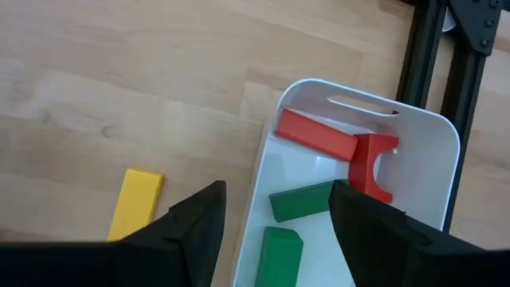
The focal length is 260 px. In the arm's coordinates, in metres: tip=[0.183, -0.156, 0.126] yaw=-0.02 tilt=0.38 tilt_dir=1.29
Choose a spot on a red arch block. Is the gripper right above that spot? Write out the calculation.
Red arch block: pixel (376, 143)
Where the gripper would land: (253, 164)
Gap right in the picture ≈ 0.109 m
Gap up in the picture ≈ 0.020 m
Picture right, in the arm's axes = (cos(yaw), sin(yaw)) = (cos(-0.02), sin(-0.02)) = (1.000, -0.020)
Picture up, in the arm's axes = (-sin(yaw), cos(yaw)) = (0.020, 1.000)
Move = gap right × picture right + gap up × picture up = 0.109 × (1.000, -0.020) + 0.020 × (0.020, 1.000) = (0.109, 0.018) m
New position = tip + move = (0.183, -0.156) + (0.109, 0.018) = (0.292, -0.138) m
Distance to move = √(0.109² + 0.018²) = 0.110 m
Lined up (within 0.02 m)? 0.110 ≥ 0.02, so no
